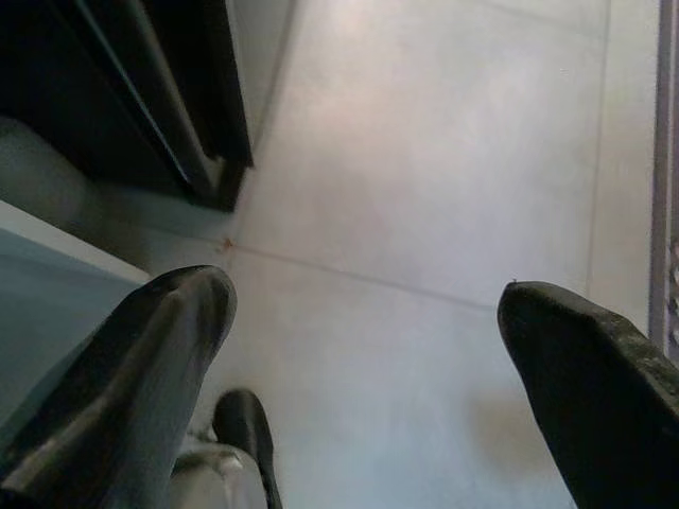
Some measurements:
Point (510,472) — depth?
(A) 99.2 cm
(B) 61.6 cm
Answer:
B
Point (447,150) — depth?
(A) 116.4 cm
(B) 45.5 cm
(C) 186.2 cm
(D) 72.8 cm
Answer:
D
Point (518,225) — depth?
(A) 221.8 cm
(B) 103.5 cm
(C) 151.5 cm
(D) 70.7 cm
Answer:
D
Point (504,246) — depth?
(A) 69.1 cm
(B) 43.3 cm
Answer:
A
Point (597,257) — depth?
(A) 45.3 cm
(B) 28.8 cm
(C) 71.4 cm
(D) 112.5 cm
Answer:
C
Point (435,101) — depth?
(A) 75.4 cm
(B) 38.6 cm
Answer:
A
